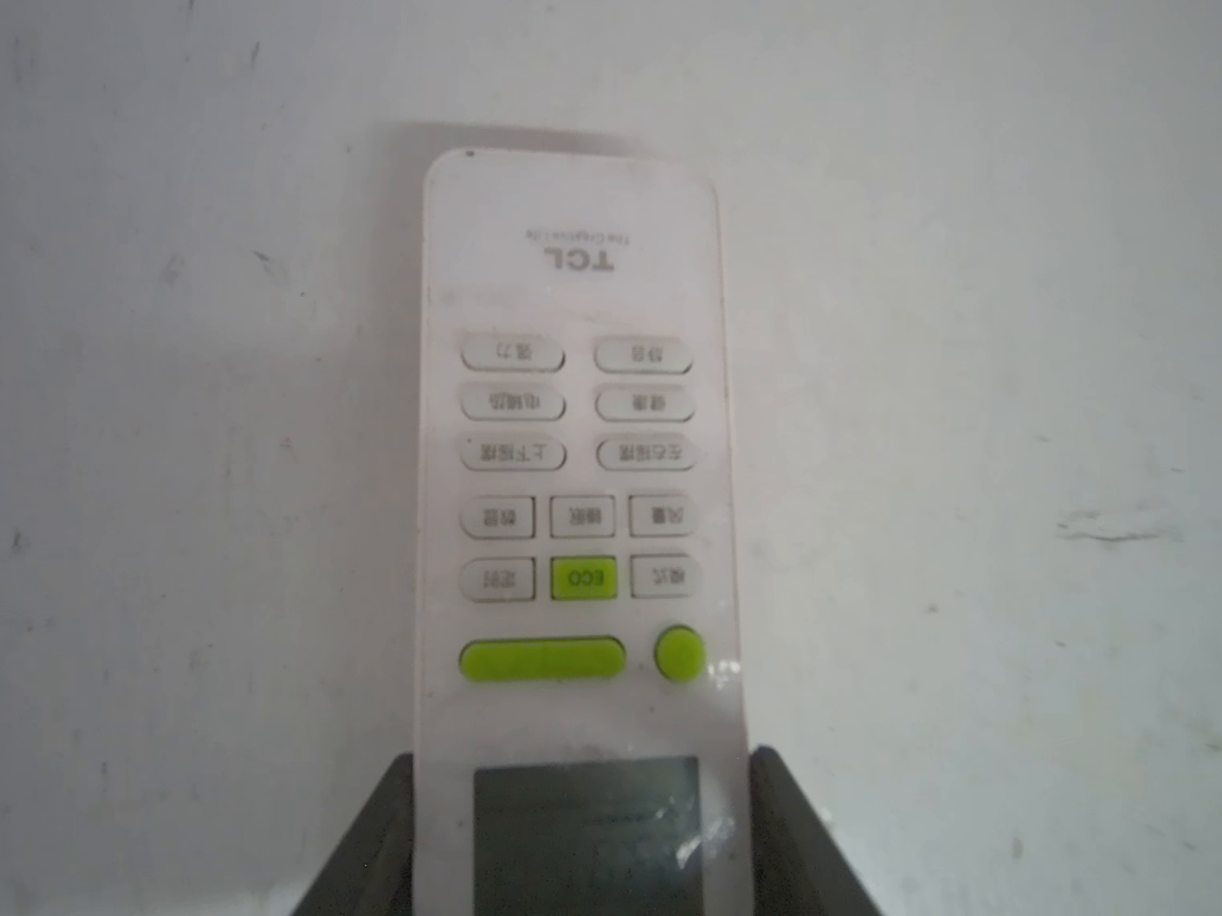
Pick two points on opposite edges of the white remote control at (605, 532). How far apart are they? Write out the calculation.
Real span ≈ 5.4 cm
Endpoints: (416, 532), (740, 532)
Span in pixels = 740 - 416 = 324 px
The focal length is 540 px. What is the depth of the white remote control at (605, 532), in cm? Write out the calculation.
Depth = focal length * real span / span in pixels = 540 * 5.4 / 324 = 9.0 cm
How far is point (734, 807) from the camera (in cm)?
8.3
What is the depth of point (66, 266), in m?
0.104
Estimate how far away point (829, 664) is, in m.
0.125
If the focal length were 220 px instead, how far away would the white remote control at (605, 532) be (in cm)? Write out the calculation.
Depth = focal length * real span / span in pixels = 220 * 5.4 / 324 = 3.7 cm
